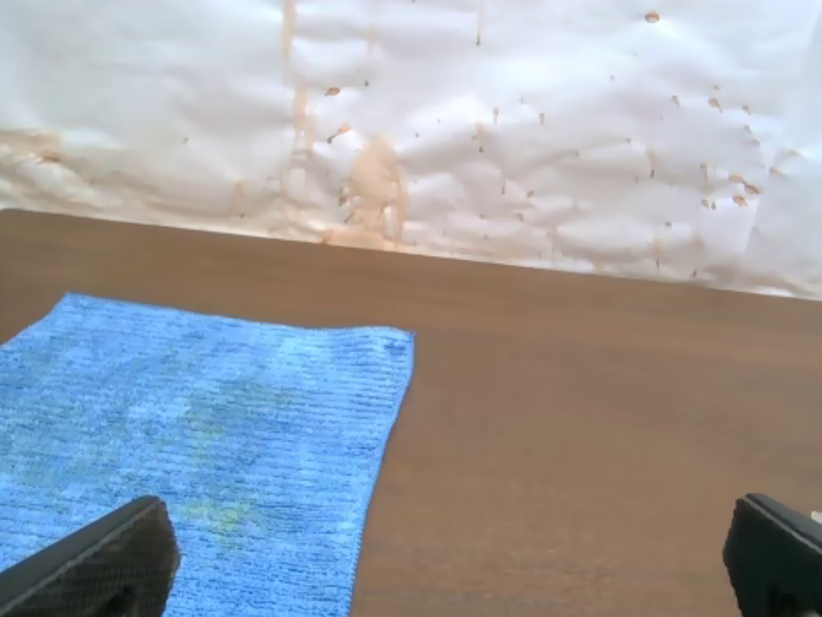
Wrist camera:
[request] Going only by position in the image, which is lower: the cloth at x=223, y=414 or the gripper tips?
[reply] the gripper tips
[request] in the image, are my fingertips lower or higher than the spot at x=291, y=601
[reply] higher
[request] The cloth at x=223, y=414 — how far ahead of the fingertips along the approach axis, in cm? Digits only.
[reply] 22.3
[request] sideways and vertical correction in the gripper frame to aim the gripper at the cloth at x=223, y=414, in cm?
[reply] 15.3 left, 14.5 down
